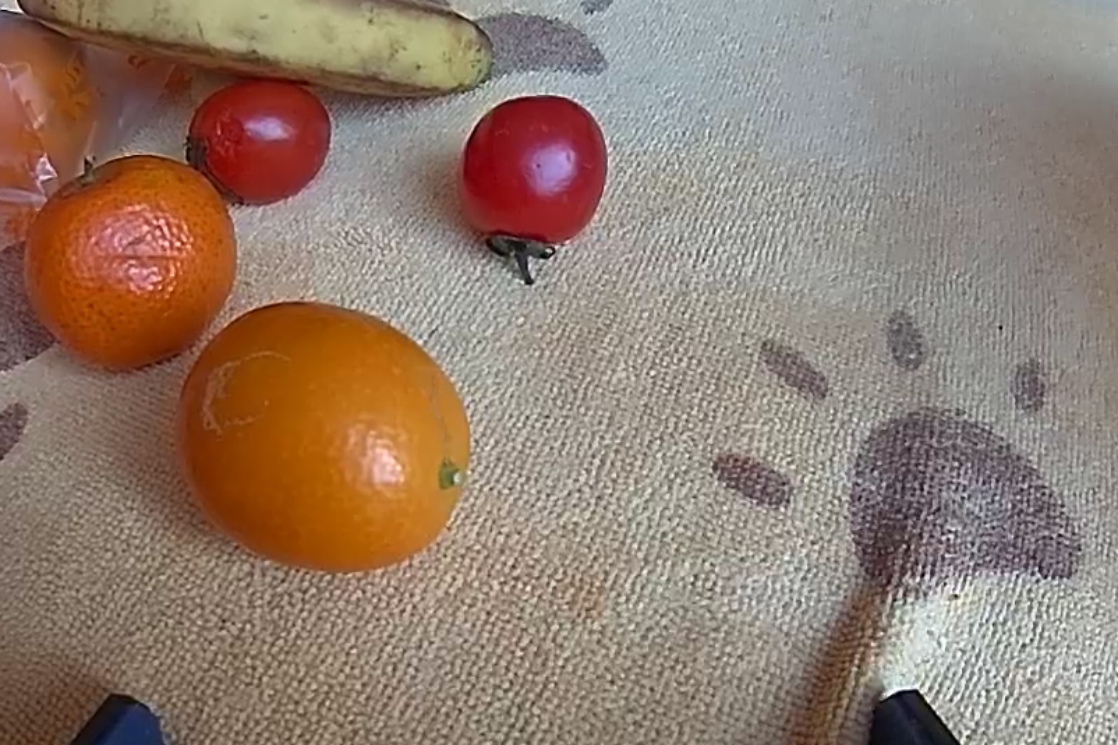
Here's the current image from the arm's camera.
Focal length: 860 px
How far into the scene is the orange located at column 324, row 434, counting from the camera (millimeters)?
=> approx. 103 millimeters
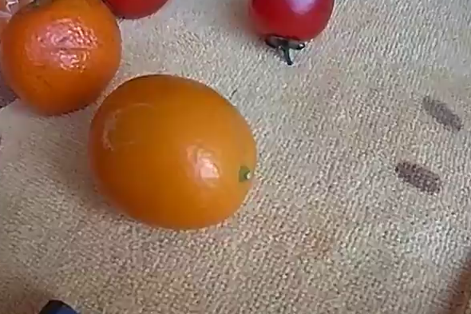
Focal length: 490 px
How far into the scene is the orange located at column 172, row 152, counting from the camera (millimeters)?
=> approx. 103 millimeters
